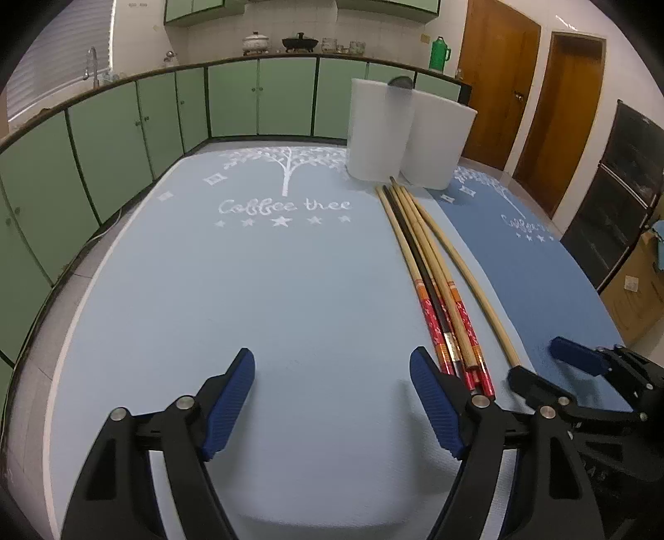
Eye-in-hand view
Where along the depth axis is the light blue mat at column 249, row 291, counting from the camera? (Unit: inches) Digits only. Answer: 6.5
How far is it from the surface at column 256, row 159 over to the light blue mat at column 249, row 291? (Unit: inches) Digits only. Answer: 9.3
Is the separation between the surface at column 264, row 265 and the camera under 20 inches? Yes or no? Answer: Yes.
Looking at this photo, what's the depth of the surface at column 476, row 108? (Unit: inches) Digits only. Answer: 72.1
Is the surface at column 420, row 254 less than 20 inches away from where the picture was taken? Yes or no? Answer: Yes.
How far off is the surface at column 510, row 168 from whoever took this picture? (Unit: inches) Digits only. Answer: 85.9
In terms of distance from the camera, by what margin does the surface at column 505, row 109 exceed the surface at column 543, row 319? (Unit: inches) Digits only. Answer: 62.0
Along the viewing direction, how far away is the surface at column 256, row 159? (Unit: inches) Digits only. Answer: 12.3
